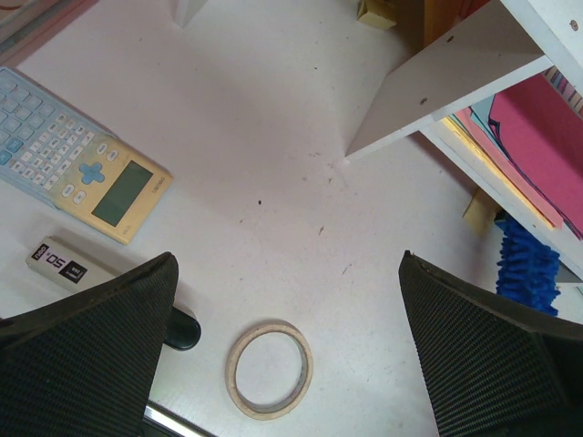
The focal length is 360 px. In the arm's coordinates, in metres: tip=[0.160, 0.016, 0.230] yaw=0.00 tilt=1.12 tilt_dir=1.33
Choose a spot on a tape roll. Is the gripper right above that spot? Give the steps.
Tape roll: at (256, 411)
Spot straight below the gripper: (187, 274)
Offset right in the image ~ 0.072 m
Offset up in the image ~ -0.133 m
Image right, in the arm's axes = (cos(yaw), sin(yaw)) = (cos(0.00), sin(0.00)) = (1.000, 0.000)
Image up, in the arm's axes = (-sin(yaw), cos(yaw)) = (0.000, 1.000)
Move = offset right * image right + offset up * image up = 0.072 * (1.000, 0.000) + (-0.133) * (0.000, 1.000) = (0.072, -0.133) m
Target = tip + move = (0.160, 0.016) + (0.072, -0.133) = (0.232, -0.117) m
Length of the move = sqrt(0.072**2 + (-0.133)**2) = 0.151 m
Lined up (within 0.02 m)? 0.151 >= 0.02, so no
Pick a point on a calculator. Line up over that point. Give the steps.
Calculator: at (64, 159)
Spot straight below the gripper: (187, 274)
Offset right in the image ~ -0.112 m
Offset up in the image ~ 0.095 m
Image right, in the arm's axes = (cos(yaw), sin(yaw)) = (cos(0.00), sin(0.00)) = (1.000, 0.000)
Image up, in the arm's axes = (-sin(yaw), cos(yaw)) = (0.000, 1.000)
Move = offset right * image right + offset up * image up = -0.112 * (1.000, 0.000) + 0.095 * (0.000, 1.000) = (-0.112, 0.095) m
Target = tip + move = (0.160, 0.016) + (-0.112, 0.095) = (0.048, 0.111) m
Length of the move = sqrt((-0.112)**2 + 0.095**2) = 0.147 m
Lined up already (within 0.02 m)? 0.147 >= 0.02, so no
